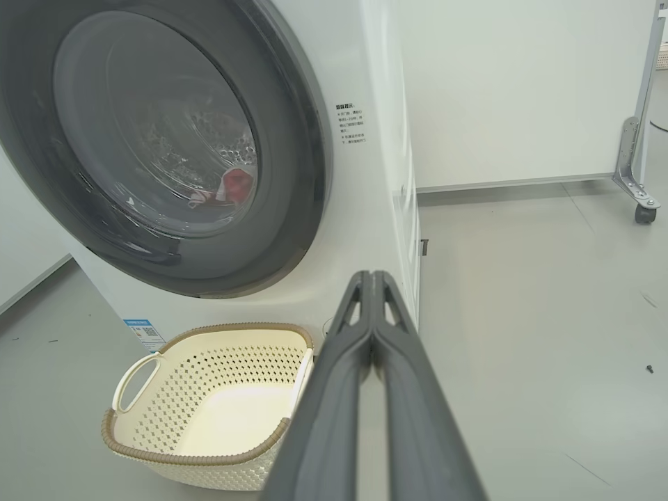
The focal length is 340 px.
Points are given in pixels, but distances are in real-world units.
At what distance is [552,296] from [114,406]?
2.497 feet

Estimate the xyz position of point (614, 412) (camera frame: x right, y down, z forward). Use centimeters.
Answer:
(39.9, 23.1, 45.5)

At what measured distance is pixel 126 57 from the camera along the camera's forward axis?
42.3cm

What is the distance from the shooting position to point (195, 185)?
0.566m

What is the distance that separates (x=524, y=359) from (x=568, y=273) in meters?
0.263

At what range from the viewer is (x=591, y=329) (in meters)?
0.575

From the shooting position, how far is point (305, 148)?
1.180 feet

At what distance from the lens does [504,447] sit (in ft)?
1.488

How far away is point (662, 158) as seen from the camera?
0.986 m

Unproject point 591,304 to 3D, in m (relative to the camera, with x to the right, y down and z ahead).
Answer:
(0.488, 0.103, 0.618)

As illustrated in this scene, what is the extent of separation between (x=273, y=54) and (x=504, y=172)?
2.658 feet

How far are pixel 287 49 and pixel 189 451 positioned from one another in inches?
22.82

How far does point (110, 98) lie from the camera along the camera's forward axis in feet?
1.544

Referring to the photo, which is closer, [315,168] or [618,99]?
[315,168]

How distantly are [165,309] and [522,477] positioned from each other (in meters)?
0.604

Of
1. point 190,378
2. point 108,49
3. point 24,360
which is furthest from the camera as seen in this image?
point 24,360

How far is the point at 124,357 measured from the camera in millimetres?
786

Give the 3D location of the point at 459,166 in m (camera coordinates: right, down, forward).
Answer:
(0.352, -0.236, 0.948)

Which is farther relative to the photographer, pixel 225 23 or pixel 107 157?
pixel 107 157

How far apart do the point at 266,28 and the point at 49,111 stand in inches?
13.30

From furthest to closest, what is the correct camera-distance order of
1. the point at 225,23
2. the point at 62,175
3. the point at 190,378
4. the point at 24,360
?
the point at 24,360, the point at 190,378, the point at 62,175, the point at 225,23

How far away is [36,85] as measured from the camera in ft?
1.396

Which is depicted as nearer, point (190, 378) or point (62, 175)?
point (62, 175)
